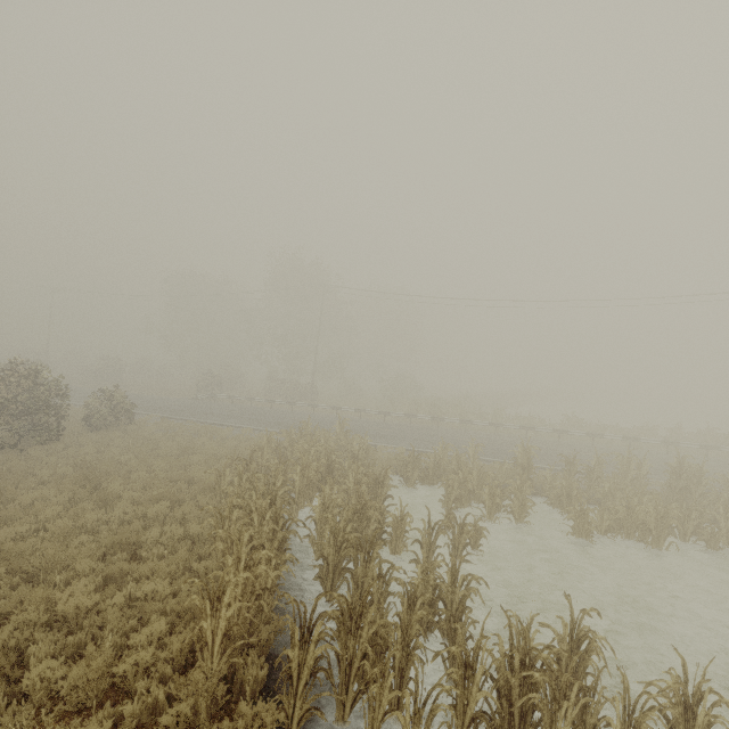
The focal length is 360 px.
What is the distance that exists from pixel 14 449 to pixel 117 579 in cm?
1145

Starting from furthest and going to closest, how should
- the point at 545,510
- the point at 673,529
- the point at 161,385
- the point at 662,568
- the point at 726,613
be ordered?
the point at 161,385
the point at 545,510
the point at 673,529
the point at 662,568
the point at 726,613

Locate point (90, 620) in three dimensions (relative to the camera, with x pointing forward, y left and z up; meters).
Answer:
(6.12, 4.60, -4.30)

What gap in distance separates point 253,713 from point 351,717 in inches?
59.0

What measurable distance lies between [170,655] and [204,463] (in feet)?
32.1

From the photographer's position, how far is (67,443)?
1645 centimetres

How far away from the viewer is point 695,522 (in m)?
11.1

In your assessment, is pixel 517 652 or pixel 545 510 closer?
pixel 517 652

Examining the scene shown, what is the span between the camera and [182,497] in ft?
38.1

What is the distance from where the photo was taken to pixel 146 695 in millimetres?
4812

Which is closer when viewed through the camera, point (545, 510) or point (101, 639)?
point (101, 639)

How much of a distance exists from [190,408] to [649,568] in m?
27.6

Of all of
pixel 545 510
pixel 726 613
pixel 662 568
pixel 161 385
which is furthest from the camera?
pixel 161 385

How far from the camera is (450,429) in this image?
25844mm

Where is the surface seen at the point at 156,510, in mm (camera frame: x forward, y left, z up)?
(10031, 5721, -4028)

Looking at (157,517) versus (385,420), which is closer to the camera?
(157,517)

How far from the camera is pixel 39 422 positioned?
17.0 metres
